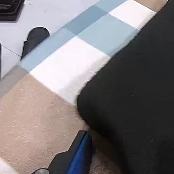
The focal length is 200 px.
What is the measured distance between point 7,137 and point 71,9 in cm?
98.5

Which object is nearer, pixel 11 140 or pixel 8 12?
pixel 11 140

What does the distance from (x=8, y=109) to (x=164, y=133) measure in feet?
0.359

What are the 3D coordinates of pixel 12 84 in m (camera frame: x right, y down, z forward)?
(-0.059, -0.002, 0.149)

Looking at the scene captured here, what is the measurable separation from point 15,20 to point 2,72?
309 mm

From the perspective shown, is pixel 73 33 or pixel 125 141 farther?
pixel 73 33

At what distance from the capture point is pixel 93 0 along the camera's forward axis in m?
1.106

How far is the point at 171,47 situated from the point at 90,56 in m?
0.077

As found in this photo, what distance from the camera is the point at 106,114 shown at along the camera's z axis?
0.422ft

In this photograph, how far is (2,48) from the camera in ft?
2.529

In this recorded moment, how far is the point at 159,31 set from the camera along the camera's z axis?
0.191 m

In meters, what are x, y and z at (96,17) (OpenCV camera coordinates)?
(0.008, -0.079, 0.220)

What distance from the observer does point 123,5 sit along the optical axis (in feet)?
0.812

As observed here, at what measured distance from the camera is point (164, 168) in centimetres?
11.0

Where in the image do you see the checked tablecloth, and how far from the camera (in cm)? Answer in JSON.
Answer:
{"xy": [38, 114], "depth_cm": 13.7}

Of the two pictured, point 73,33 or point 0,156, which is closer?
point 0,156

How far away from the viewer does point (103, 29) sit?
20.7cm

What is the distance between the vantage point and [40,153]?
121 millimetres
